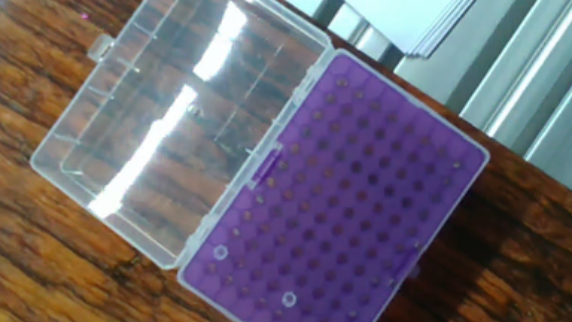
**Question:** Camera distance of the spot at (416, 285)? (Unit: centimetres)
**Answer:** 33.0 centimetres

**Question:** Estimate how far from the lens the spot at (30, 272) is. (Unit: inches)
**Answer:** 13.6 inches

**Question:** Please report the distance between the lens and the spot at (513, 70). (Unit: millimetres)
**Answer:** 330 millimetres

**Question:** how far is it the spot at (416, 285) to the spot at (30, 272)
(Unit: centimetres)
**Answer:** 19.0 centimetres

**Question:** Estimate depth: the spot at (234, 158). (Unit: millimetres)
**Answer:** 338 millimetres

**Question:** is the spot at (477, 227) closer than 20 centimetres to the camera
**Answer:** no

